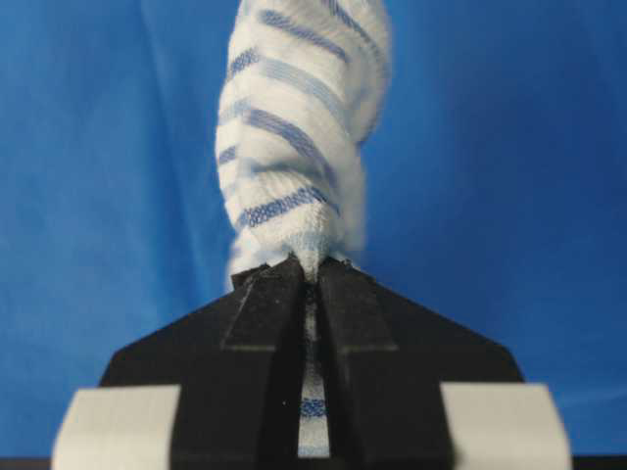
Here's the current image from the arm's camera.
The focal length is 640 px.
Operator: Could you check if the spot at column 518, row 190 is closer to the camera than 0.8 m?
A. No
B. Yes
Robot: B.
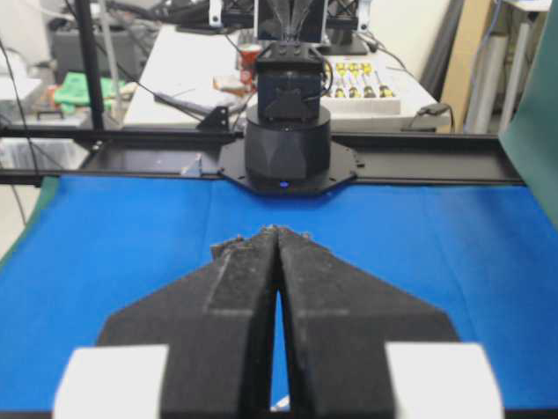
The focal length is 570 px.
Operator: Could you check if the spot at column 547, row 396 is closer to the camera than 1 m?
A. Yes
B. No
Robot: A.
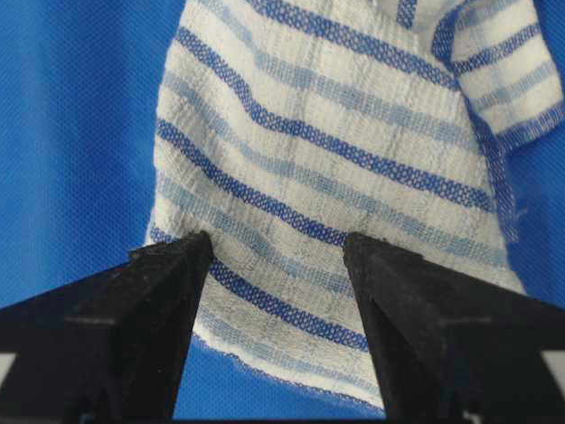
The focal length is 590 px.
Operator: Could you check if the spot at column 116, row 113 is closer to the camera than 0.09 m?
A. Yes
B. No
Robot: B.
